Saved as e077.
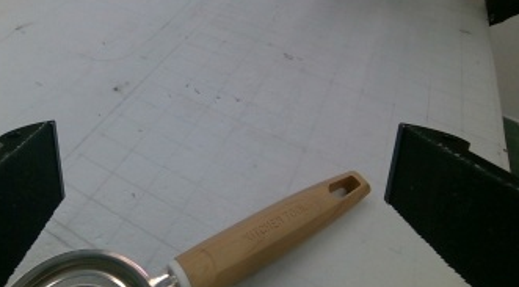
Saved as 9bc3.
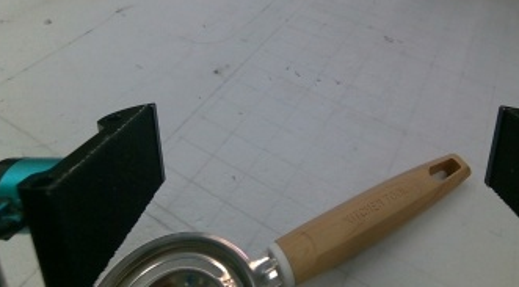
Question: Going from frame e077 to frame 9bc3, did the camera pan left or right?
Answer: left

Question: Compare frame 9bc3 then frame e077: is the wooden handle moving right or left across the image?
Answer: left

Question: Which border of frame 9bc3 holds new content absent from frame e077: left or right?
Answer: left

